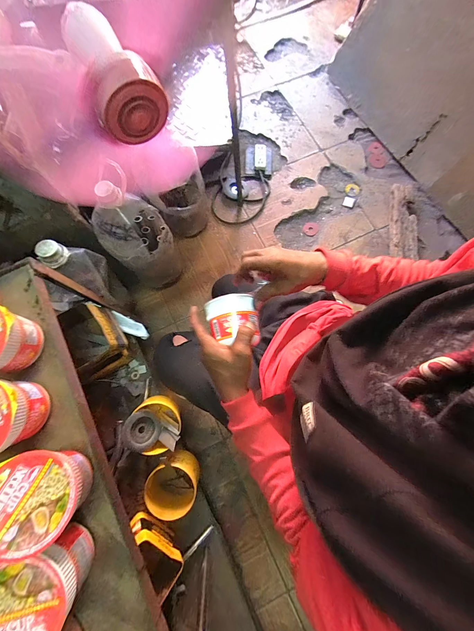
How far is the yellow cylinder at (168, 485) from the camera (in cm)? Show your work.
Endpoints: (174, 451), (174, 521)
True size: about 16.1 cm
Size in pixels = 521 - 451 = 70 px
Focal length: about 250 px
Depth = focal length * true size / size in pixels = 250 * 16.1 / 70 = 57.5 cm
